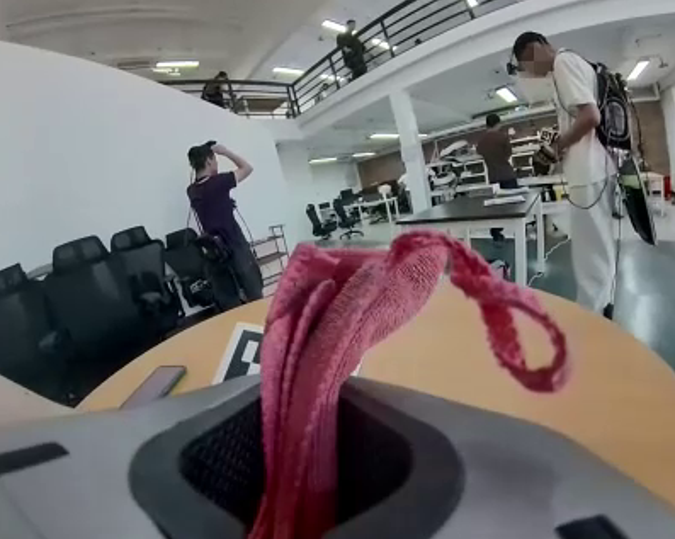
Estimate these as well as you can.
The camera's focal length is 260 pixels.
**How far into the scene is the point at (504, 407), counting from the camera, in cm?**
It's about 30.0 centimeters away.

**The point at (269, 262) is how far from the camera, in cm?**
That's 262.4 centimeters.

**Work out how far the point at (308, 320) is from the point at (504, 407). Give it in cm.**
Somewhere around 35.7 centimeters.

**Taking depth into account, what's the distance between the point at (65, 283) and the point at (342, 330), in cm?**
I'd say 179.4 centimeters.

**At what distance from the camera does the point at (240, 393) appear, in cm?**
8.2 centimeters.

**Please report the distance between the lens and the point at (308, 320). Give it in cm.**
It's about 8.7 centimeters away.

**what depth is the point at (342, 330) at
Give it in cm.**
The point at (342, 330) sits about 8.6 centimeters away.

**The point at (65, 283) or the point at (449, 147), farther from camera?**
I think the point at (449, 147).

